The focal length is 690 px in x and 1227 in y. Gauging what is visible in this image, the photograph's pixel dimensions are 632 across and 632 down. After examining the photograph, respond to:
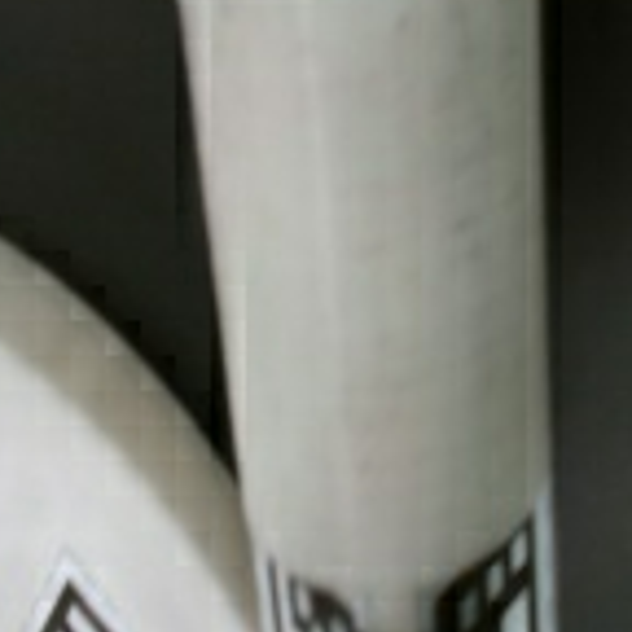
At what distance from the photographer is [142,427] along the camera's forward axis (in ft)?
0.37

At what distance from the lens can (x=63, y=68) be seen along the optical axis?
11.8 centimetres

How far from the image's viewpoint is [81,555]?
0.417 feet

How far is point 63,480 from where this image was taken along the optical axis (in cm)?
12.5

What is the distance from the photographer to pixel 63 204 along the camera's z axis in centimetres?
12.2

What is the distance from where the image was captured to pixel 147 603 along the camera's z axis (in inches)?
5.00

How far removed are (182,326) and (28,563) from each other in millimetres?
38

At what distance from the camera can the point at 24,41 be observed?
0.12 meters

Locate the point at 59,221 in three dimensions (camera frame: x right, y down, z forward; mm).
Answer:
(-44, -9, 123)

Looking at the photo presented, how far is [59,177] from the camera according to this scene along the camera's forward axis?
0.399 ft

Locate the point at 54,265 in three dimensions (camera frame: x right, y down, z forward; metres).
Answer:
(-0.045, -0.005, 0.125)

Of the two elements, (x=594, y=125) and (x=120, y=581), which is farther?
(x=120, y=581)

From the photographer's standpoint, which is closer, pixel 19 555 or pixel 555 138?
pixel 555 138

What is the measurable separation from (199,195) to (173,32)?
1.5 centimetres

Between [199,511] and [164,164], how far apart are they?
3.3cm

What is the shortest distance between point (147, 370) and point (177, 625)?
0.03m

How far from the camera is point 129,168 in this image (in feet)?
0.39

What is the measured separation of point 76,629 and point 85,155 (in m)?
0.05

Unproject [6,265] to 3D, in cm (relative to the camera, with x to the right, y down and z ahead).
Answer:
(-5.0, -0.5, 11.7)
